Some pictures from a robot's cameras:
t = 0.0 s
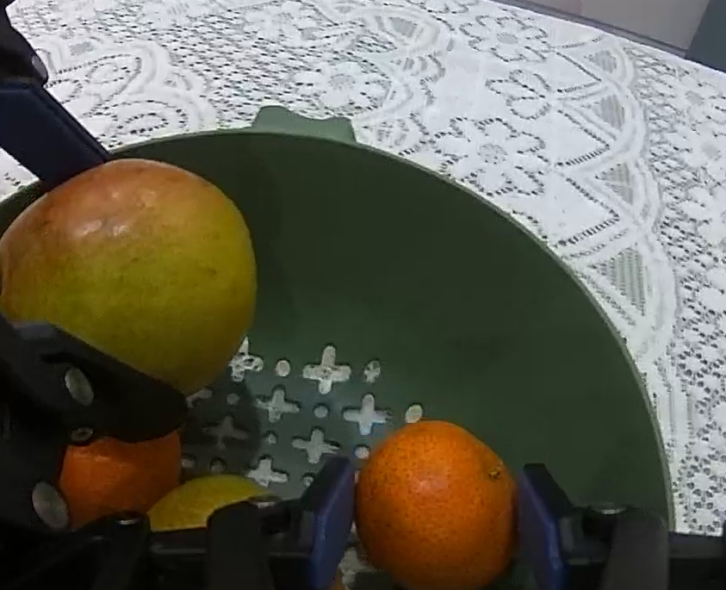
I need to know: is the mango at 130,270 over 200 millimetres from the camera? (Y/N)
N.
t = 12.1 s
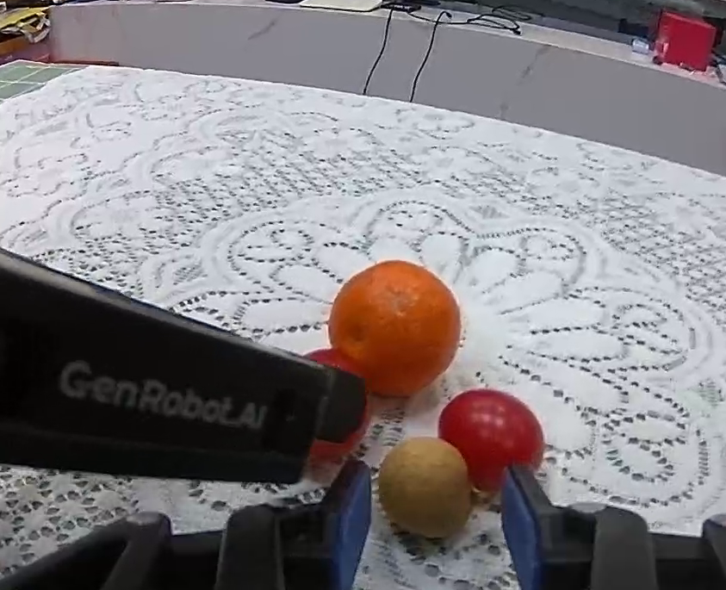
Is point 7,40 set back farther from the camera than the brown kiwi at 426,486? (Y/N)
Y.
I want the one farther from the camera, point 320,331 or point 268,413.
Point 320,331.
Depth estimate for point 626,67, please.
1323 millimetres.
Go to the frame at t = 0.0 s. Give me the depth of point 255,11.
410 millimetres.
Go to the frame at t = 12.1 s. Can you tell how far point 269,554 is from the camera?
81 millimetres.
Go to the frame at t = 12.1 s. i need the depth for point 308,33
1563 millimetres.
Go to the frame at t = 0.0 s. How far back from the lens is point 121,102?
334 millimetres.
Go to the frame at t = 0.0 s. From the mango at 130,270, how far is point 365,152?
82 millimetres.
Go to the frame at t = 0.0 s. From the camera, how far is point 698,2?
1259 millimetres.
